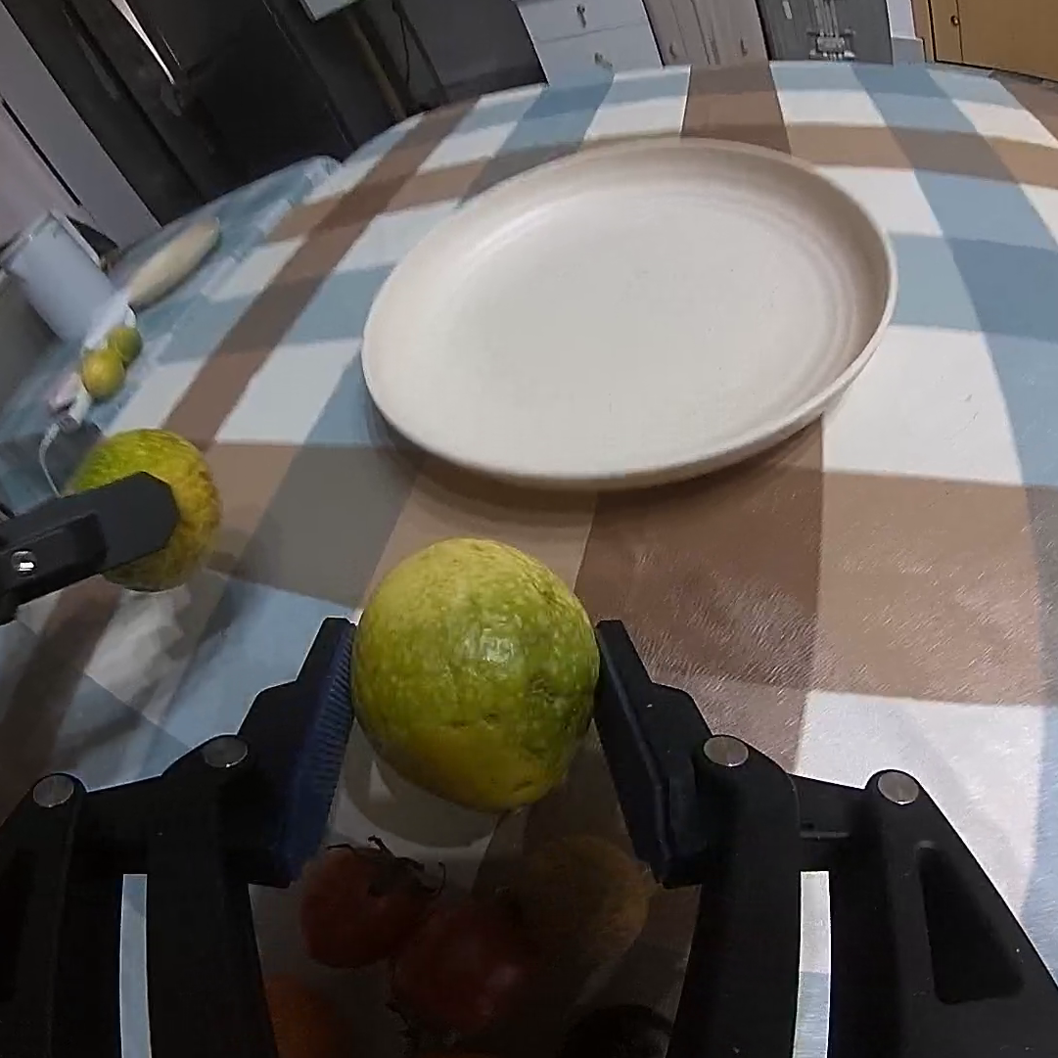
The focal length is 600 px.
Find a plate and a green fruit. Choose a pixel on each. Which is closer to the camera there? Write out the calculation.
Plate: at (637, 310), depth ≈ 20.6 cm
Green fruit: at (474, 655), depth ≈ 9.2 cm
Compare the depths: 9.2 < 20.6
Closer to the camera: green fruit
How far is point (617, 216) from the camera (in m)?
0.246
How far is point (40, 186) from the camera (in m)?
2.206
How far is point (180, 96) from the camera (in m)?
1.727
